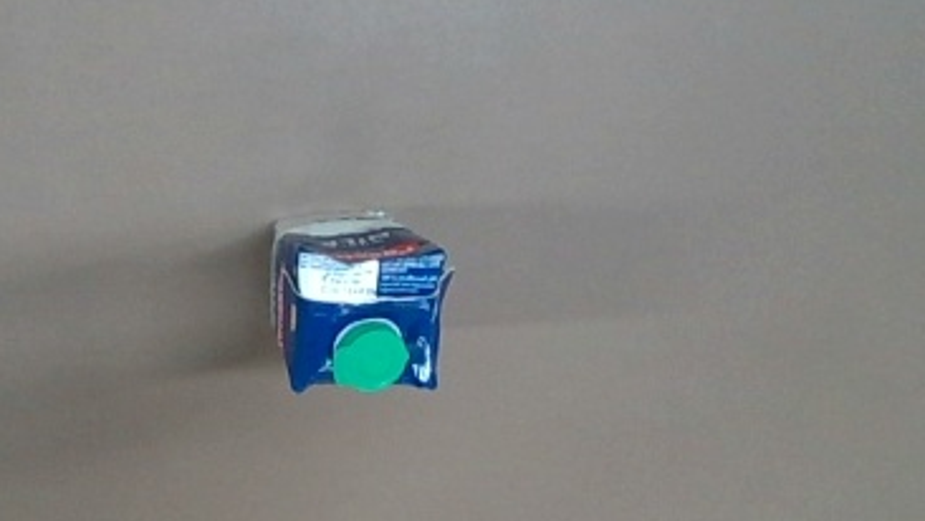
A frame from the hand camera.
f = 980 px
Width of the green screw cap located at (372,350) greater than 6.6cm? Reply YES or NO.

NO

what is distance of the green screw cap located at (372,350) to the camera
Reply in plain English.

Somewhere near 43.5cm.

